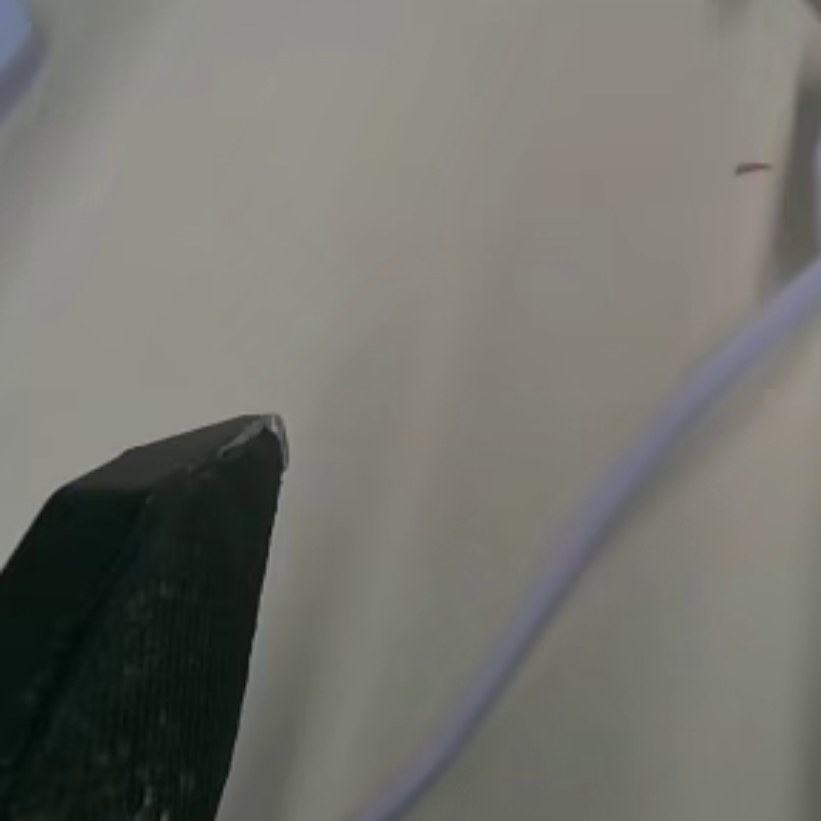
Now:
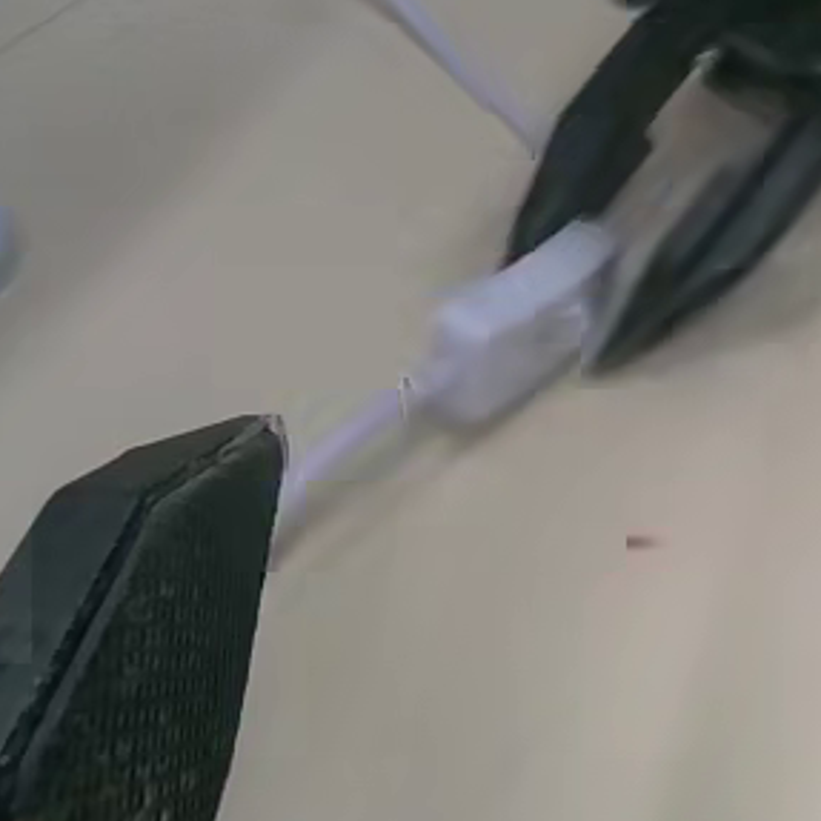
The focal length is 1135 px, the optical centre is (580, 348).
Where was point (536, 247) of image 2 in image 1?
moved
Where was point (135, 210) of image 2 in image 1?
out of view
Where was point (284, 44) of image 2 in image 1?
out of view
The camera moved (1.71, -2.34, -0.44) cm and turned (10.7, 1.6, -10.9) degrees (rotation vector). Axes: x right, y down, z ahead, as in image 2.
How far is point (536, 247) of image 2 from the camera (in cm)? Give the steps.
Same point in image 1: it moved, so can't triangulate
Estimated depth ≈ 24.9 cm
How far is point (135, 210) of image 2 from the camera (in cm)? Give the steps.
Same point in image 1: out of view, so can't triangulate
Estimated depth ≈ 28.4 cm
